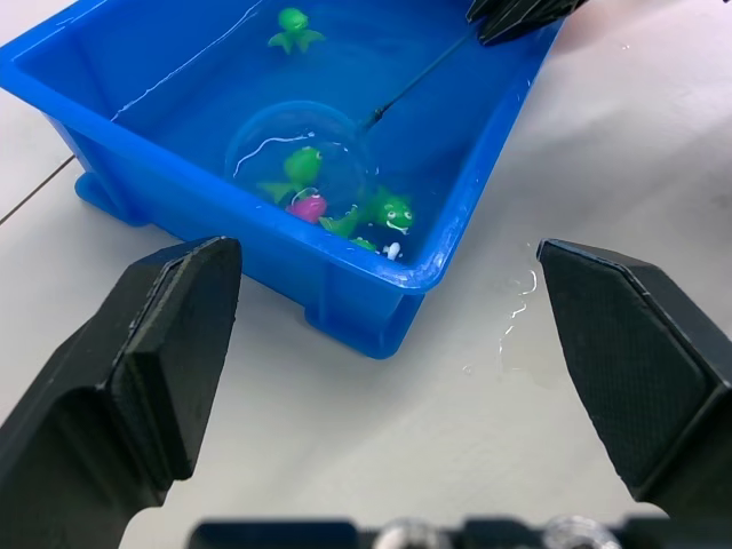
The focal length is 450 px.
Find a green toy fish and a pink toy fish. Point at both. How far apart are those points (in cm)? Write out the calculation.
Green toy fish: at (303, 165), depth ≈ 22.8 cm
Pink toy fish: at (311, 208), depth ≈ 22.0 cm
Difference across the image ≈ 2.4 cm
Depth difference = 22.8 - 22.0 = 0.8 cm
Straight-line distance = √(difference across the image² + depth difference²) = √(2.4² + 0.8²) = 2.5 cm
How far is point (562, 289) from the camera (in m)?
0.09
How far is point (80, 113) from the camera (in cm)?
16.3
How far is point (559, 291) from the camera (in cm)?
8.8
